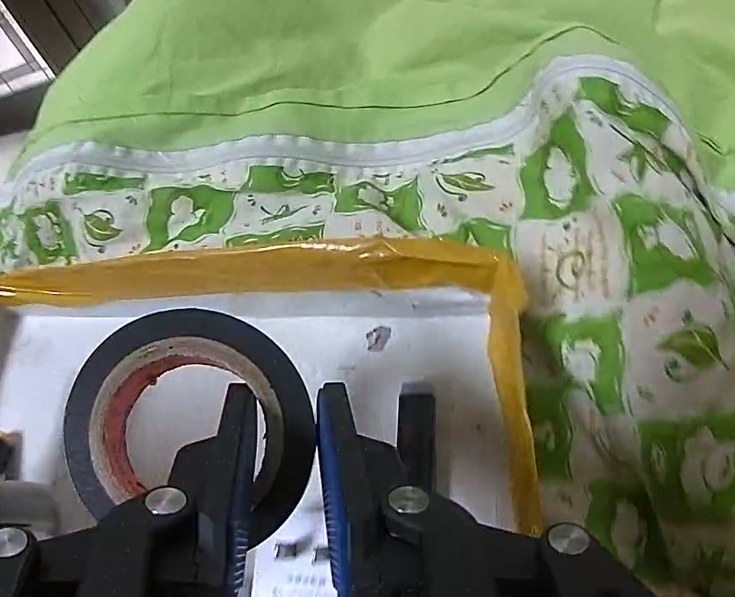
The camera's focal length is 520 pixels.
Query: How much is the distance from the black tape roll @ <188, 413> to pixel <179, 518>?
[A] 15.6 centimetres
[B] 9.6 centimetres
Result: A
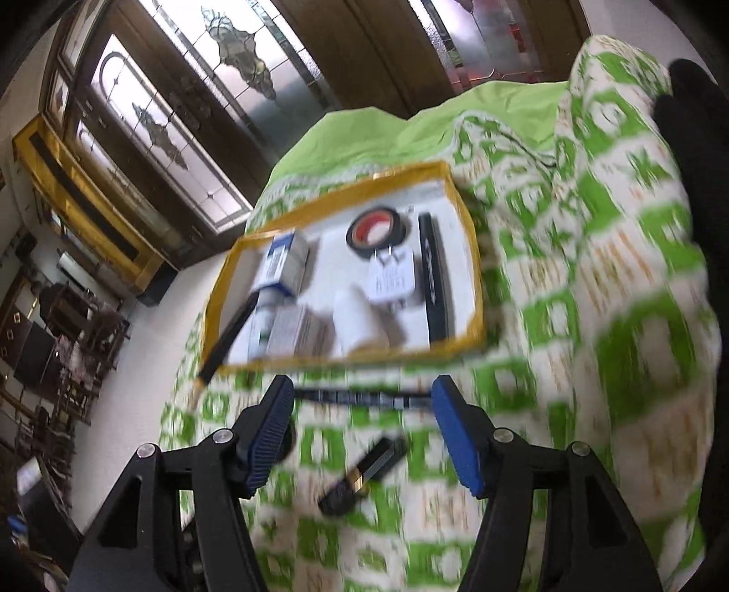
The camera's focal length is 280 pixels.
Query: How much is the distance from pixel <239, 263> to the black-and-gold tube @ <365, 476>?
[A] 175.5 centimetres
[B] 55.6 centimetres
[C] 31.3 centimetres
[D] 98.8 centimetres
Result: C
